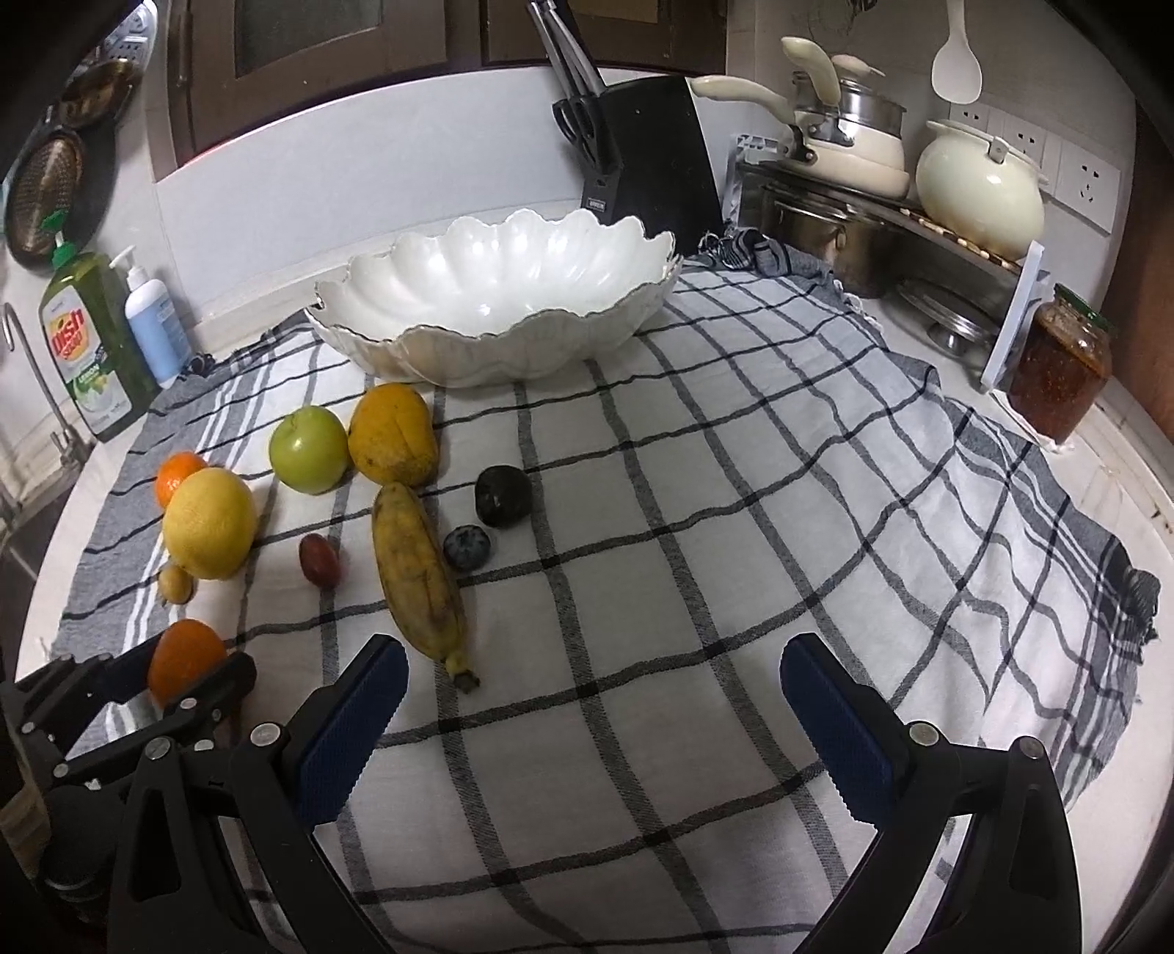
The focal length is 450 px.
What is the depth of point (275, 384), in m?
0.315
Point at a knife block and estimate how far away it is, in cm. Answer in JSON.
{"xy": [646, 147], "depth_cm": 35.1}
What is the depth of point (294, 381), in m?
0.315
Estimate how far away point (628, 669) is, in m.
0.164
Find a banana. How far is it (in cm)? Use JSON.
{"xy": [422, 580], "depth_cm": 16.4}
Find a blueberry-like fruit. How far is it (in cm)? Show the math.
Position in the image: (467, 547)
Endpoints: (457, 527), (477, 568)
Size in pixels = √((477 - 457)² + (568 - 527)²) = 46 px
Physical size ≈ 2.0 cm
Depth = focal length · physical size / size in pixels = 450 · 2.0 / 46 = 19.6 cm
